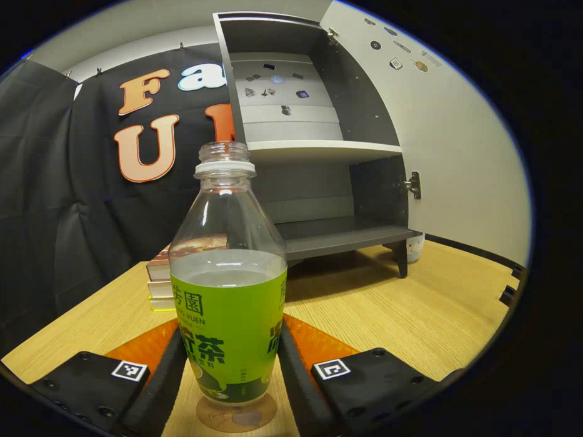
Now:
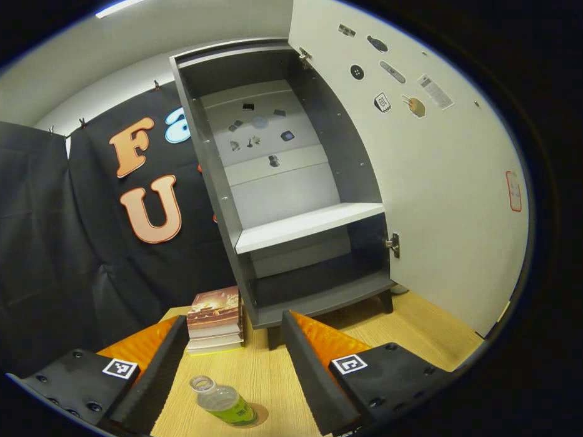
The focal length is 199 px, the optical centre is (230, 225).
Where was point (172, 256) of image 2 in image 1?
[155, 200]
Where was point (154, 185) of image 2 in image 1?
[155, 123]
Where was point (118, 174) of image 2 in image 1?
[120, 112]
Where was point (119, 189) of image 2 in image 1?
[116, 126]
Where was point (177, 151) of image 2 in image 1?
[187, 97]
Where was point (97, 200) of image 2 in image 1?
[90, 137]
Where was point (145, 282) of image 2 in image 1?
[117, 230]
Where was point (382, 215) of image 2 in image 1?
[398, 156]
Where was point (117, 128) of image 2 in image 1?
[132, 76]
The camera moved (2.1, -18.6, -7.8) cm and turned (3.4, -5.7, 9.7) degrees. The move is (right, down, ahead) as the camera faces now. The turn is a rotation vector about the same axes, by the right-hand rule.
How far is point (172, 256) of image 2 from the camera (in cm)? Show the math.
Match in image 1: (155, 200)
Lens distortion: too large to triangulate
Estimated depth ≈ 89.5 cm
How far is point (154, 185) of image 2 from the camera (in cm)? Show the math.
Match in image 1: (155, 123)
Lens distortion: too large to triangulate
Estimated depth ≈ 84.7 cm
